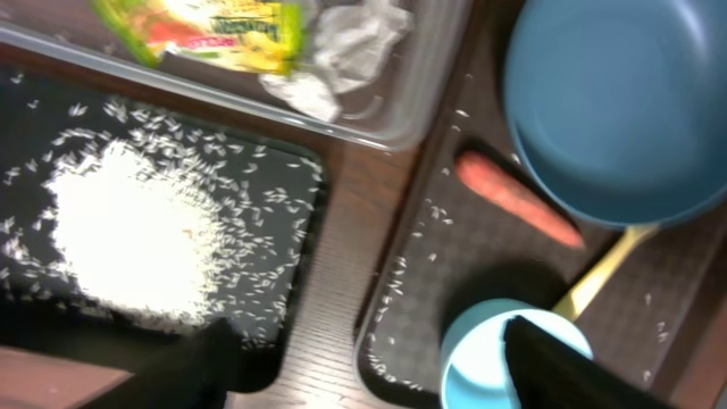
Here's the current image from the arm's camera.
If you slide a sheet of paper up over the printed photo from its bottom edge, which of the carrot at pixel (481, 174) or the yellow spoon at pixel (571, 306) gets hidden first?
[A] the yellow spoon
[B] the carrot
A
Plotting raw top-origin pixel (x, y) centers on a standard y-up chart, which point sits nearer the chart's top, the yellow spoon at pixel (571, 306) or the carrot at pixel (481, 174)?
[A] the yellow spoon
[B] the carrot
A
